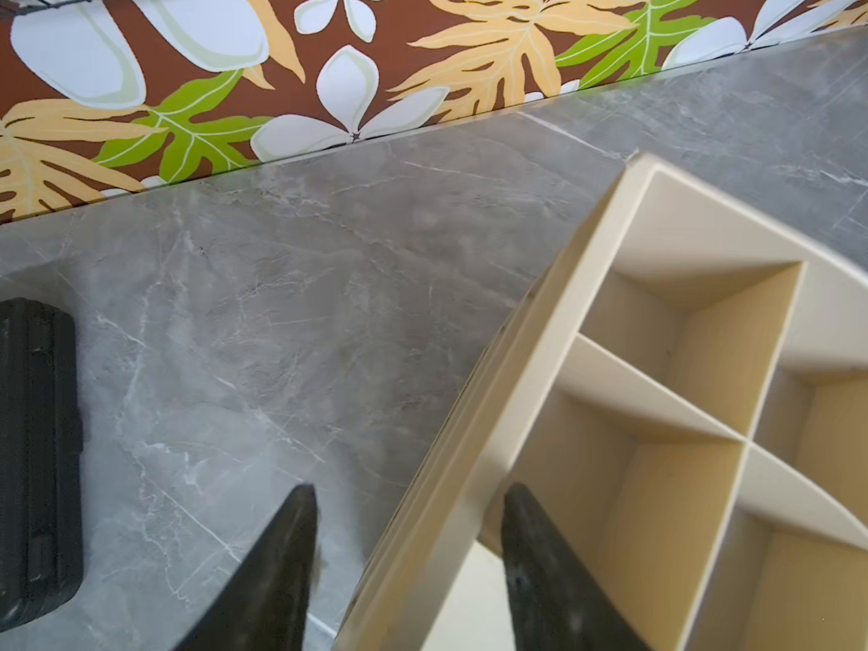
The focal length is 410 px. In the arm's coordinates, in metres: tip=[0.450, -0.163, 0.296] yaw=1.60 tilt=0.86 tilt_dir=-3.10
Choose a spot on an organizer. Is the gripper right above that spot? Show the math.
Organizer: at (667, 206)
Spot straight below the gripper: (410, 474)
Error right in the picture: about 0.082 m
Error up in the picture: about 0.078 m
Picture right, in the arm's axes = (cos(yaw), sin(yaw)) = (cos(1.60), sin(1.60)) = (-0.029, 1.000)
Picture up, in the arm's axes = (-sin(yaw), cos(yaw)) = (-1.000, -0.029)
Move = error right * picture right + error up * picture up = 0.082 * (-0.029, 1.000) + 0.078 * (-1.000, -0.029) = (-0.080, 0.080) m
Goal = tip + move = (0.450, -0.163) + (-0.080, 0.080) = (0.370, -0.083) m
Distance to move = sqrt((-0.080)^2 + 0.080^2) = 0.113 m
Lined up (within 0.02 m)? 0.113 >= 0.02, so no
